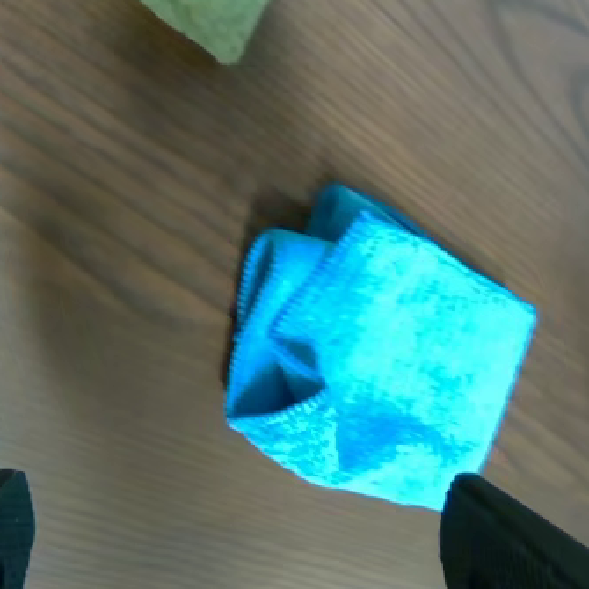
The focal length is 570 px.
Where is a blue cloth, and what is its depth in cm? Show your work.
Location: (380, 341)
Edges: (319, 484), (414, 227)
Size in pixels = sqrt((414 - 319)**2 + (484 - 227)**2) = 274 px
Real size ~ 11.4 cm
Distance = focal length * real size / size in pixels = 570 * 11.4 / 274 = 23.7 cm
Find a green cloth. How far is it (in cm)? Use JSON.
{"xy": [213, 9], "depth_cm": 22.5}
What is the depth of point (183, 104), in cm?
24.0
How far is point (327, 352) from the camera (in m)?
0.242
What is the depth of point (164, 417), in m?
0.243
